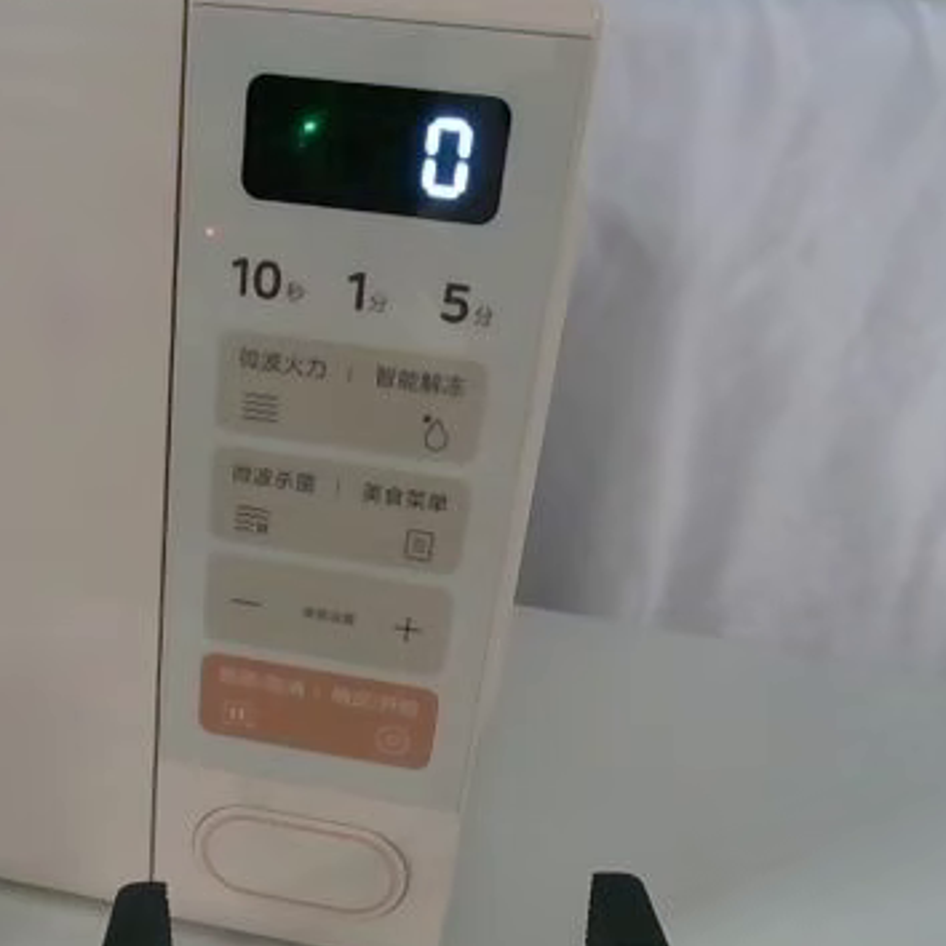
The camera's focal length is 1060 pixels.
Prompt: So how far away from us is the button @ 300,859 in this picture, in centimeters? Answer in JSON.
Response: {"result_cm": 28.0}

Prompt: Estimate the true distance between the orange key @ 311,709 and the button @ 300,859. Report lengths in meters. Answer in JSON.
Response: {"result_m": 0.046}

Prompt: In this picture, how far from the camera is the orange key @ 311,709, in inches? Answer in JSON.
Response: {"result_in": 10.3}

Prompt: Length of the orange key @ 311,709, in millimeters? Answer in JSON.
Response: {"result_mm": 59}

